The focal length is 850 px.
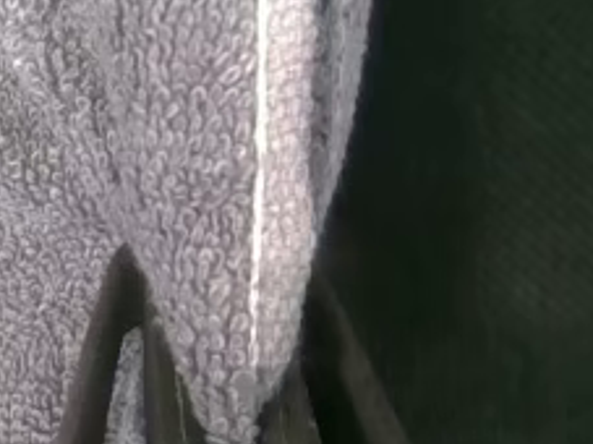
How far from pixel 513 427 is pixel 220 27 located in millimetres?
83

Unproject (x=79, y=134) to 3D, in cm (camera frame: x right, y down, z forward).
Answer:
(-3.2, -1.3, 12.4)

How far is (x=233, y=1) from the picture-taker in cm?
10.7

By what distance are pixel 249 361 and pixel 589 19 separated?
0.08 m

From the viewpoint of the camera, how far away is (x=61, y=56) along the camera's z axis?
0.400ft

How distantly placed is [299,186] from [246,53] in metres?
0.02

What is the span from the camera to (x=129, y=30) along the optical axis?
4.50 inches

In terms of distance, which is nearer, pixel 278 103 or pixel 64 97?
pixel 278 103

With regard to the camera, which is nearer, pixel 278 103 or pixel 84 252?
pixel 278 103

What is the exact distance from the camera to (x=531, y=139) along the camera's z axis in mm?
140

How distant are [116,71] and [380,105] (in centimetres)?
4.3

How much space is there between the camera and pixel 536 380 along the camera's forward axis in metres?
0.15

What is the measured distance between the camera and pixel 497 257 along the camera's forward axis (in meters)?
0.14

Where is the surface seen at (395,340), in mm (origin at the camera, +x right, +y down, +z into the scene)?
(16, 20, 143)

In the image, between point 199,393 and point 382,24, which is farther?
point 382,24

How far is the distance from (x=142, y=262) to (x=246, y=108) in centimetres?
2.6

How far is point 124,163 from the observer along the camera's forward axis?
0.384 feet

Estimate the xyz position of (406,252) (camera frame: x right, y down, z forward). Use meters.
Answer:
(0.017, 0.005, 0.141)

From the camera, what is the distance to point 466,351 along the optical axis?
14.4 centimetres

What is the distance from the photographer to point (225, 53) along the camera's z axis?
10.6cm
